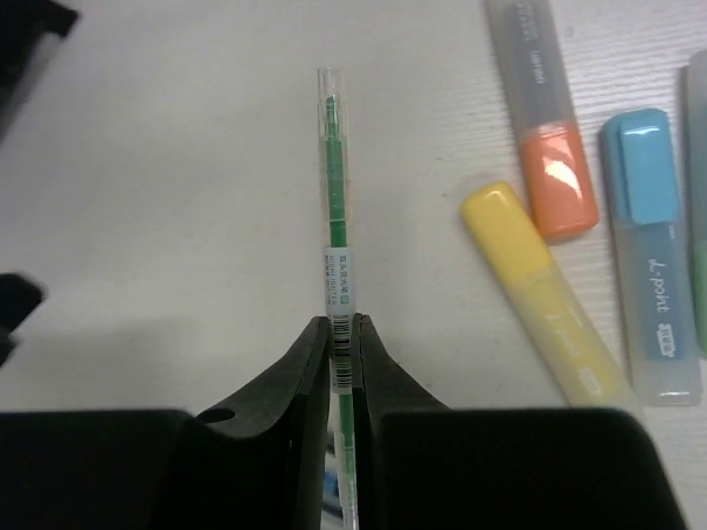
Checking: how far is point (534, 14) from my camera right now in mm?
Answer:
about 188 millimeters
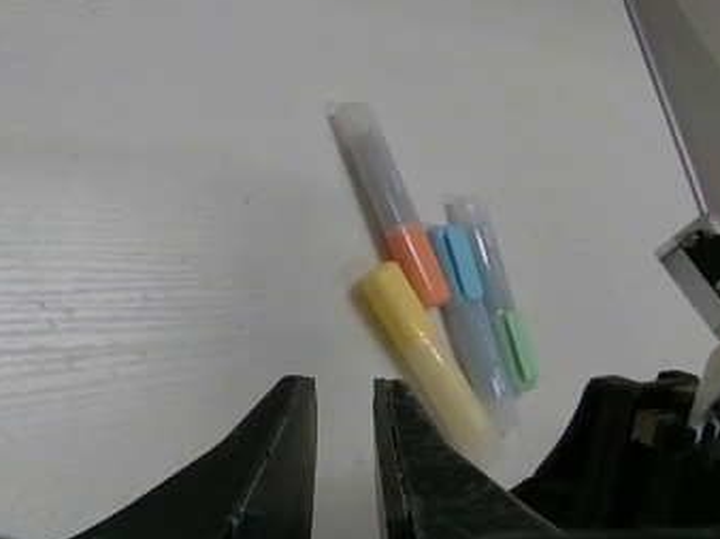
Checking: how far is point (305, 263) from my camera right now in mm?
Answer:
about 402 millimeters
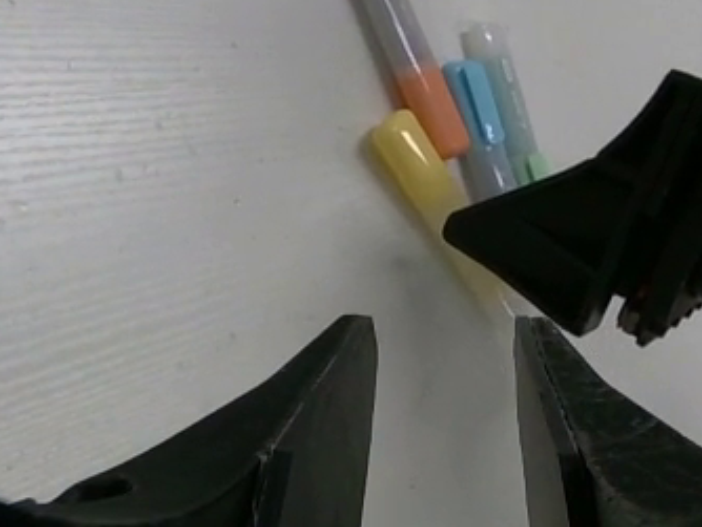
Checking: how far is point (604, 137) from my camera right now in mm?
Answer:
about 493 millimeters
